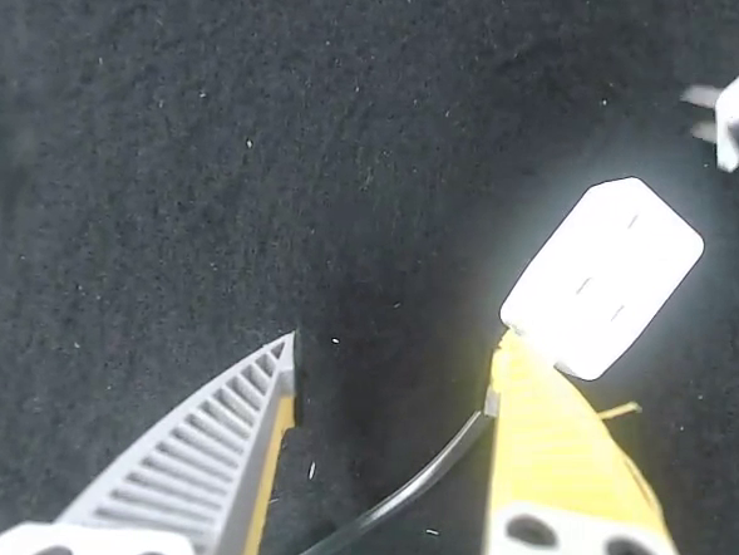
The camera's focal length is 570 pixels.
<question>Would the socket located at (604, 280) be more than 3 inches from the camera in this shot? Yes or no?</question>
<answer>yes</answer>
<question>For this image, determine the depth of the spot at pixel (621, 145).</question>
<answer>around 6.8 inches</answer>
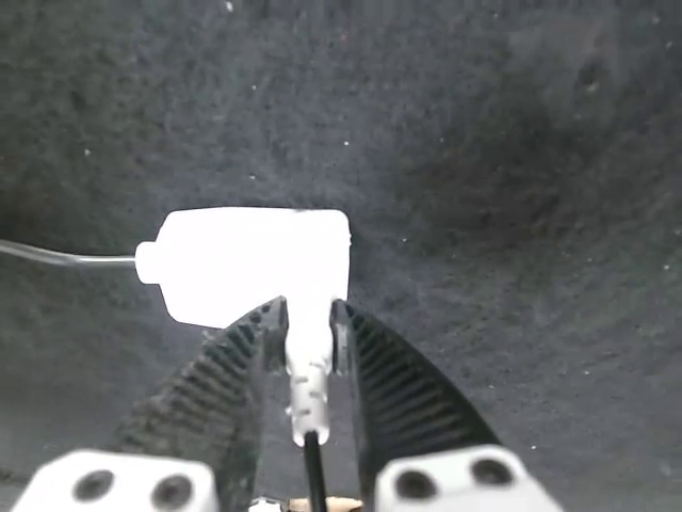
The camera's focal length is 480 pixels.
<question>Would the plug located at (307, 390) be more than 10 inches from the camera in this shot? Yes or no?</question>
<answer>no</answer>
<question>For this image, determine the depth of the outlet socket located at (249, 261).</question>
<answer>around 5.0 inches</answer>
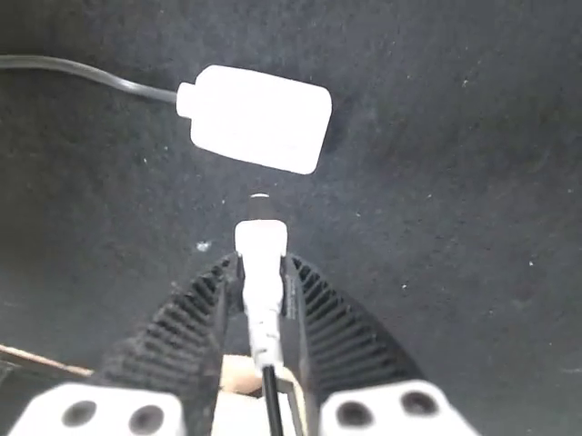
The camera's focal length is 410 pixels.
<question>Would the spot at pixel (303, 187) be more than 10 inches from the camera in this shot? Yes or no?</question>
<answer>no</answer>
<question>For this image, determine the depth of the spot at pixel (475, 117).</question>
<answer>around 6.4 inches</answer>
